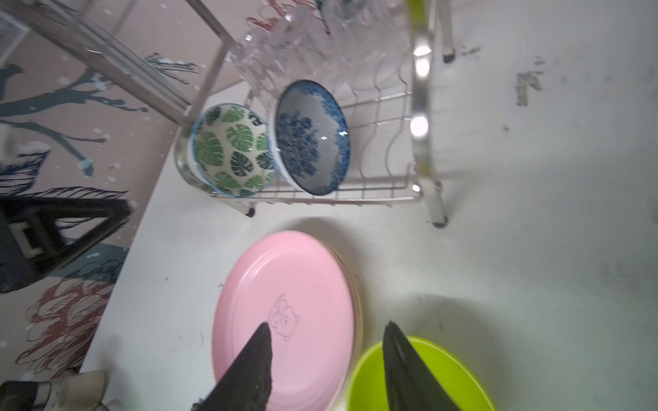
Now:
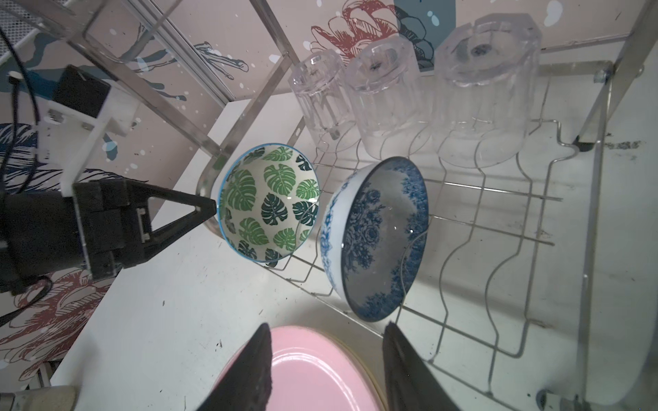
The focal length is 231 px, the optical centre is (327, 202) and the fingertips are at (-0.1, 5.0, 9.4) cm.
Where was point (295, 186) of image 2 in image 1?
[254, 142]
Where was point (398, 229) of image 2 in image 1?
[329, 143]
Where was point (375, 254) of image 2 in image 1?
[318, 166]
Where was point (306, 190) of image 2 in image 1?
[264, 142]
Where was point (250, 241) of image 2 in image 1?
[225, 186]
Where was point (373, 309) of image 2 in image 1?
[320, 192]
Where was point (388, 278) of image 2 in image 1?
[328, 177]
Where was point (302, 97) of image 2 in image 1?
[243, 68]
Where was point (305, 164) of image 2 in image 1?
[256, 120]
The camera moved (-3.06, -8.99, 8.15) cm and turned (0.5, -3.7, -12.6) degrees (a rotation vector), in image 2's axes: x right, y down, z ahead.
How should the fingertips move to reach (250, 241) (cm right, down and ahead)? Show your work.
Same point in image 1: (225, 186)
Lens distortion: small
With the camera's turn undone = (225, 186) rotated by (-0.5, 3.7, 12.6) degrees = (248, 169)
Disparity in y = 169 - 241 = -72 px
Pixels from centre = 169 - 202 = -33 px
Depth = (focal length * move down - pixels from centre * move ahead) / disparity = (231 * (-8.99) - (-33) * 8.15) / (-72) = (-2076.69 - (-268.95)) / (-72) = -1807.74 / (-72) = 25.1 cm
Right of the camera ≈ -8.4 cm
Down from the camera ≈ 4.0 cm
Offset = (right, down, depth) - fingertips = (-8.4, 4.0, 25.1) - (-0.1, 5.0, 9.4) = (-8.3, -1.0, 15.7) cm
Between the fingers? no
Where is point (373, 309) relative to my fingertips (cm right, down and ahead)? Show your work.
Same point in image 1: (320, 192)
Lens distortion: small
With the camera's turn undone = (320, 192) rotated by (-0.5, 3.7, 12.6) degrees = (337, 194)
Disparity in y = 194 - 309 = -115 px
Pixels from centre = 194 - 202 = -8 px
Depth = (focal length * move down - pixels from centre * move ahead) / disparity = (231 * (-8.99) - (-8) * 8.15) / (-115) = (-2076.69 - (-65.2)) / (-115) = -2011.49 / (-115) = 17.5 cm
Right of the camera ≈ 3.5 cm
Down from the camera ≈ 7.6 cm
Offset = (right, down, depth) - fingertips = (3.5, 7.6, 17.5) - (-0.1, 5.0, 9.4) = (3.6, 2.6, 8.1) cm
Between the fingers? no
